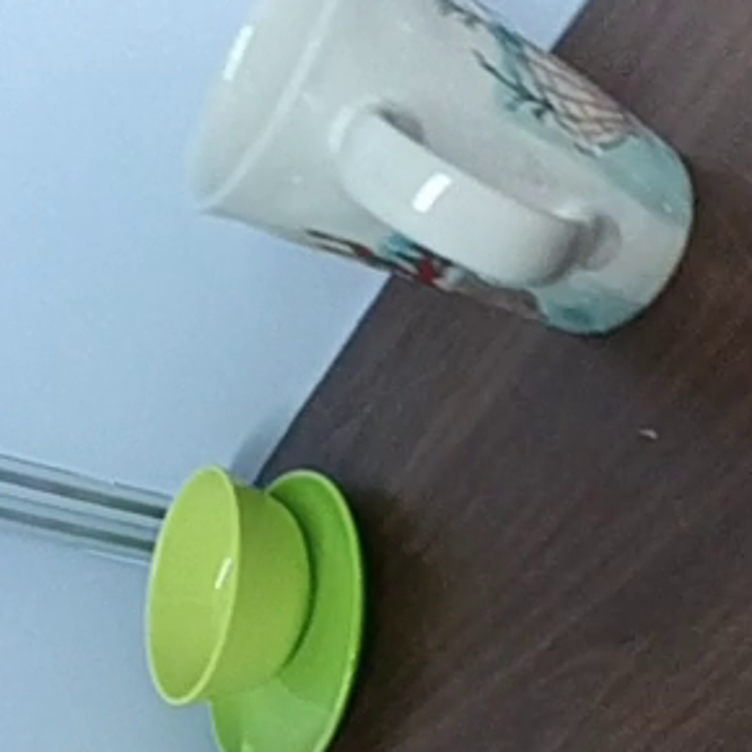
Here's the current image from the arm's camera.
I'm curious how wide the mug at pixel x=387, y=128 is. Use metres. Roughly 0.076 m.
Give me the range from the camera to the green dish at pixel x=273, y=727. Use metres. It's about 0.384 m away.
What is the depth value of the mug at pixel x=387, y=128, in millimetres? The depth is 177 mm.
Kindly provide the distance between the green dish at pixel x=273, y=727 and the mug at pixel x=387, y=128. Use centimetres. Roughly 29.5 cm.
